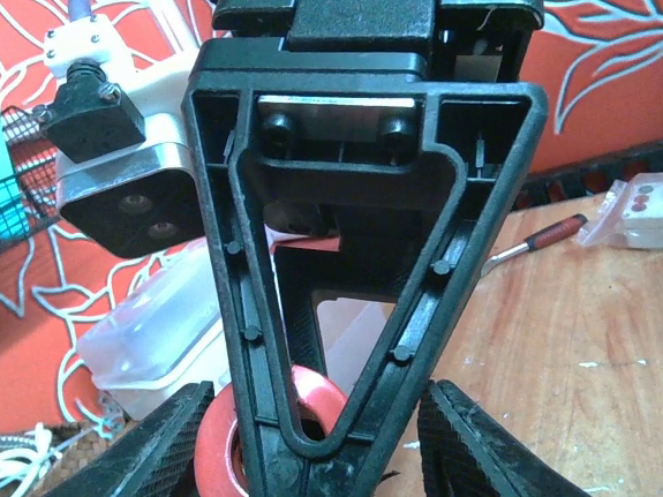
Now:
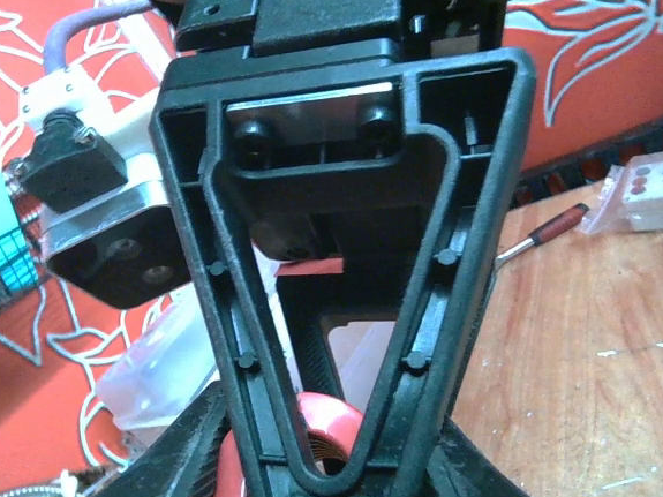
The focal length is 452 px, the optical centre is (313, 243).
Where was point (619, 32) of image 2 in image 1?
[640, 46]
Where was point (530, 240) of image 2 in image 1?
[526, 245]
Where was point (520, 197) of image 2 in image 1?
[520, 201]
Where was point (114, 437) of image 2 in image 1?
[91, 395]
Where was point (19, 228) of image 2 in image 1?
[13, 177]
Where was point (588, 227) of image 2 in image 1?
[585, 239]
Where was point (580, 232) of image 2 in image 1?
[576, 242]
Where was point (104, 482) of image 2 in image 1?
[79, 439]
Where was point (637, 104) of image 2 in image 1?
[647, 121]
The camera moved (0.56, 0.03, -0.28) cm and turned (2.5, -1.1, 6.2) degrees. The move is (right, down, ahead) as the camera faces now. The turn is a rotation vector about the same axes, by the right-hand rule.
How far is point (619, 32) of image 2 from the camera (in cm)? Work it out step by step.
Same point in image 1: (640, 46)
Lens distortion: small
With the camera's turn undone = (640, 46) rotated by (-2.5, 1.1, -6.2) degrees = (625, 32)
Disparity in x = 625 - 619 = 6 px, too small to triangulate
Depth by eye ≈ 53.7 cm
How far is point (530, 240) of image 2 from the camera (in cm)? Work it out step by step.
Same point in image 1: (526, 245)
Lens distortion: small
With the camera's turn undone = (526, 245) rotated by (-2.5, 1.1, -6.2) degrees = (537, 241)
Disparity in x = 537 - 530 = 7 px, too small to triangulate
Depth by eye ≈ 50.3 cm
